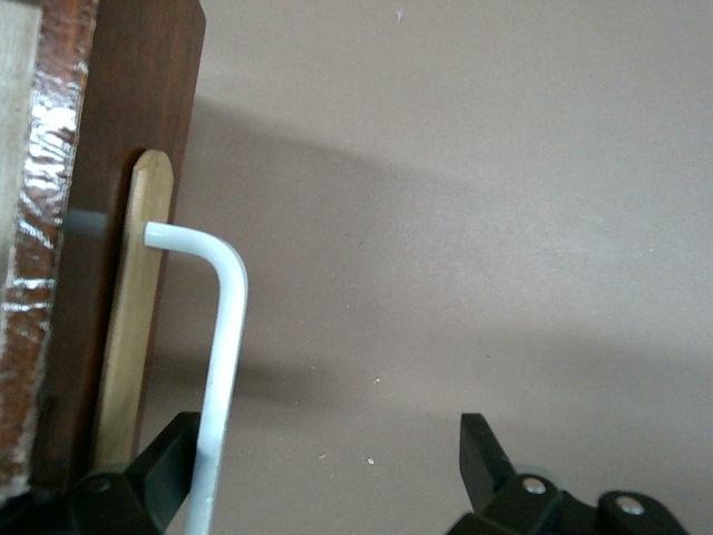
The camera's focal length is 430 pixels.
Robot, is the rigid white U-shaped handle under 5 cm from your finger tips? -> No.
